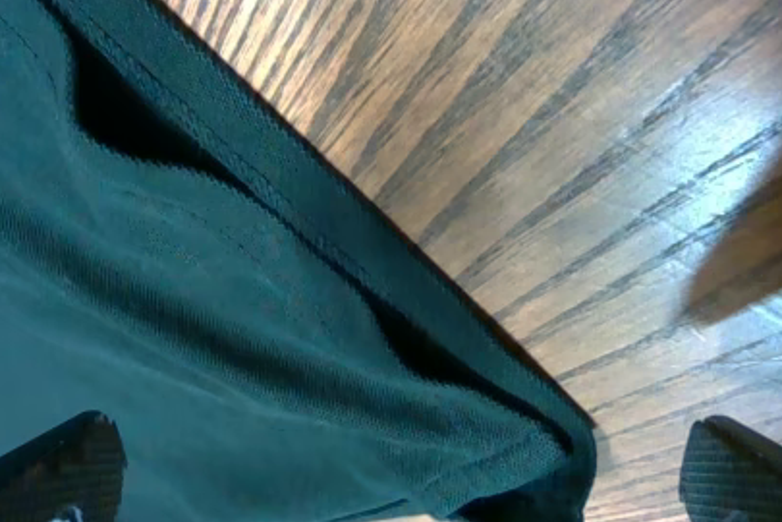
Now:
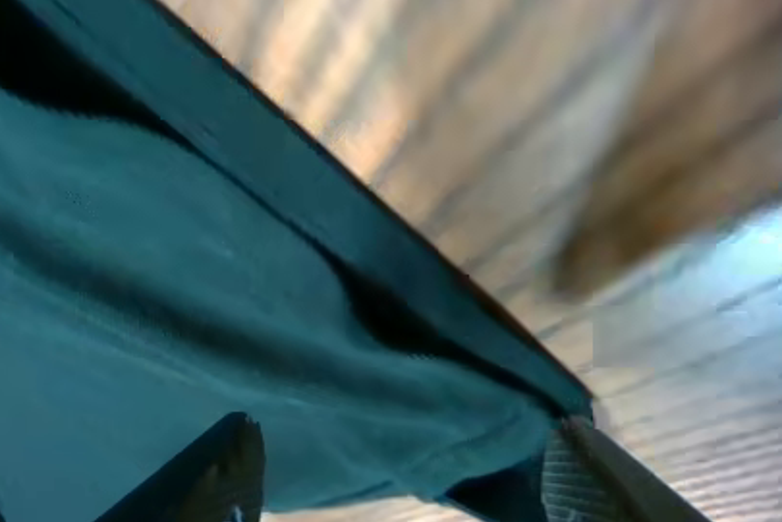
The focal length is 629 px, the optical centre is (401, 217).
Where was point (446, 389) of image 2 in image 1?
[466, 418]
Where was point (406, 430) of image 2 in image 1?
[426, 455]
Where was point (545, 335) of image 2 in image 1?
[558, 371]
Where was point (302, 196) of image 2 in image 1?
[344, 240]
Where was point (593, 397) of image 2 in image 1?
[600, 428]
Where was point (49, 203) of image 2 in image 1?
[107, 237]
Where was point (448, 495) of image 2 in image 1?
[460, 513]
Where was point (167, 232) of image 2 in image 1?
[216, 267]
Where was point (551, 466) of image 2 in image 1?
on the gripper
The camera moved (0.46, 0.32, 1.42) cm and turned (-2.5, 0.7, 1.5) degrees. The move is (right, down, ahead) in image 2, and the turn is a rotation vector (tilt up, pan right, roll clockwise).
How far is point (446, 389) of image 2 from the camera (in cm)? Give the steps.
In image 1: (466, 418)
Lens distortion: small
Corrected for the turn = (466, 418) rotated by (2.5, -0.7, -1.5) degrees = (462, 386)
Disparity in x = 462 − 446 = 16 px
Pixels from centre = 462 − 401 = 61 px
Depth = (focal length × move right − pixels from centre × move ahead) / disparity = (629 × 0.46 − 61 × 1.42) / 16 = (289.34 − 86.62) / 16 = 202.72 / 16 = 12.7 cm
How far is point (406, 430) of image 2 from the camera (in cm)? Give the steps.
In image 1: (426, 455)
Lens distortion: small
Corrected for the turn = (426, 455) rotated by (2.5, -0.7, -1.5) degrees = (424, 423)
Disparity in x = 424 − 406 = 18 px
Pixels from centre = 424 − 401 = 23 px
Depth = (focal length × move right − pixels from centre × move ahead) / disparity = (629 × 0.46 − 23 × 1.42) / 18 = (289.34 − 32.66) / 18 = 256.68 / 18 = 14.3 cm
